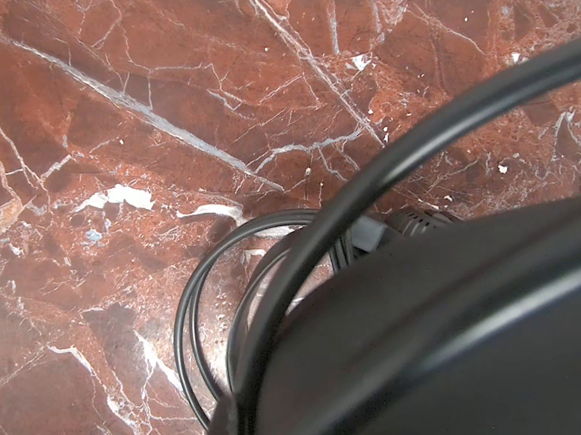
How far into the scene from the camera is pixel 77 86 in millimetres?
254

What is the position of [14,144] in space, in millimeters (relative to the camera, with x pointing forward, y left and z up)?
(253, 194, 48)

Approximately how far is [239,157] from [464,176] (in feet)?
0.527

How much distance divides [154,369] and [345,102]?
22.6 cm

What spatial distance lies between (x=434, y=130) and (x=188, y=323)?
0.242m

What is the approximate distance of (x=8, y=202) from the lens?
0.257 metres

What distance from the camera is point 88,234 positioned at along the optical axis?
265mm

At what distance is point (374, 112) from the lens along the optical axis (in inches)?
10.98

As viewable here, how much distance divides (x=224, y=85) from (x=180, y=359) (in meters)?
0.181

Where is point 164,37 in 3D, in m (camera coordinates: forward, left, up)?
(0.258, 0.088, 0.117)

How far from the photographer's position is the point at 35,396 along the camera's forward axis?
272 mm

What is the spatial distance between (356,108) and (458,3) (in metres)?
0.097

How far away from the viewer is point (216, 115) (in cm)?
26.7

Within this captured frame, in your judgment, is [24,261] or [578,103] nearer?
[24,261]

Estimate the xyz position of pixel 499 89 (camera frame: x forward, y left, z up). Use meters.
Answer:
(0.065, -0.033, 0.019)

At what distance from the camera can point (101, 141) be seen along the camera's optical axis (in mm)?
260

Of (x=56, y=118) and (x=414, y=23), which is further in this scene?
(x=414, y=23)

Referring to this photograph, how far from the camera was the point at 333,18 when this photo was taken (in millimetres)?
269

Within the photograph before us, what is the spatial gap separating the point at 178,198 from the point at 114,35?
0.114m

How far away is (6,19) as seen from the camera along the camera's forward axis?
0.802 ft
